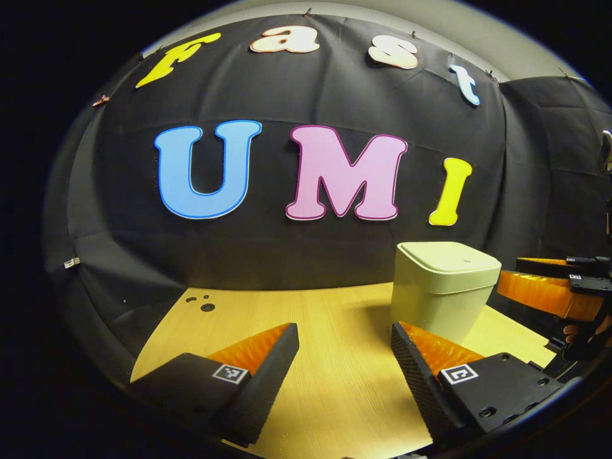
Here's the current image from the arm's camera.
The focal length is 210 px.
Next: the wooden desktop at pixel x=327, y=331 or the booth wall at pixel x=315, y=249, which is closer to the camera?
The wooden desktop
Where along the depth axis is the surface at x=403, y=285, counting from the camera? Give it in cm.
About 39.2 cm
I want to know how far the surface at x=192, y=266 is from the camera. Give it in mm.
About 628 mm
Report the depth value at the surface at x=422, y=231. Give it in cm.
About 61.6 cm
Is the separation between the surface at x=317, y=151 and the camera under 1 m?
Yes
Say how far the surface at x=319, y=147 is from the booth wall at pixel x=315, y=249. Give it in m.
About 0.345 m
